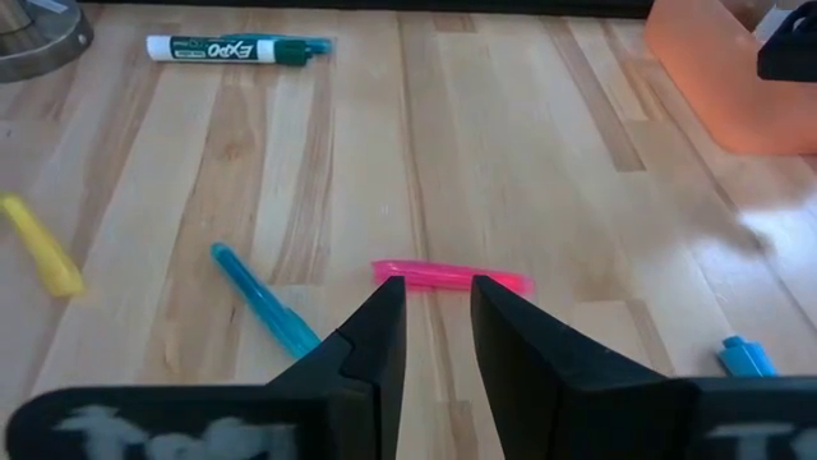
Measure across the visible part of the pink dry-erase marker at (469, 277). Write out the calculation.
Actual size ≈ 8.9 cm
Opposite edges: (374, 270), (533, 283)
Size in pixels = √((533 - 374)² + (283 - 270)²) = 160 px
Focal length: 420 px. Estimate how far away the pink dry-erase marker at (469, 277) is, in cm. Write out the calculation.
Depth = focal length × actual size / size in pixels = 420 × 8.9 / 160 = 23.4 cm
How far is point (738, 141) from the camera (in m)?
0.299
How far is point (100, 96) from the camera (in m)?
0.293
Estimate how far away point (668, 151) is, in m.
0.304
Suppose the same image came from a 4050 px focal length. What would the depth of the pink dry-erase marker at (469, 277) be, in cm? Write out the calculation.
Depth = focal length × actual size / size in pixels = 4050 × 8.9 / 160 = 225.3 cm
